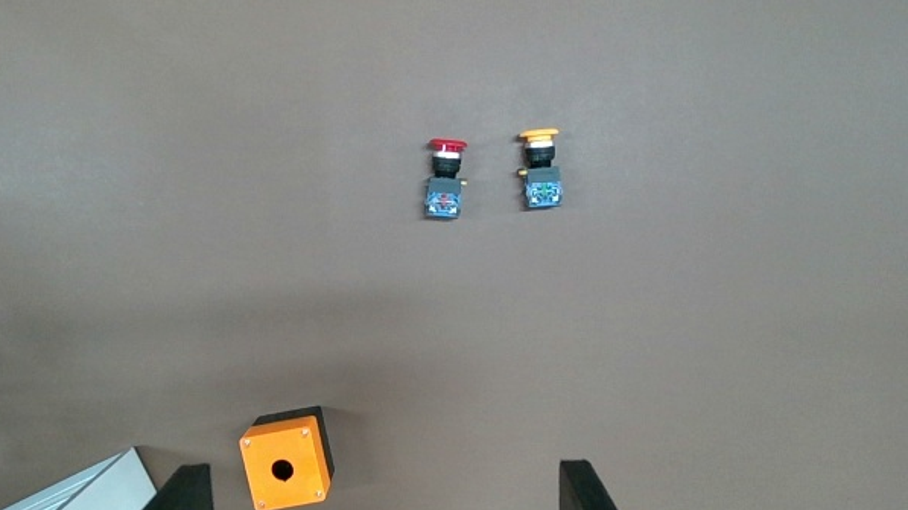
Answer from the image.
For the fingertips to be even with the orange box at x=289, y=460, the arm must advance 39.1 centimeters.
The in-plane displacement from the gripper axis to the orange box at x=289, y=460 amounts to 11.7 centimeters left and 18.4 centimeters down.
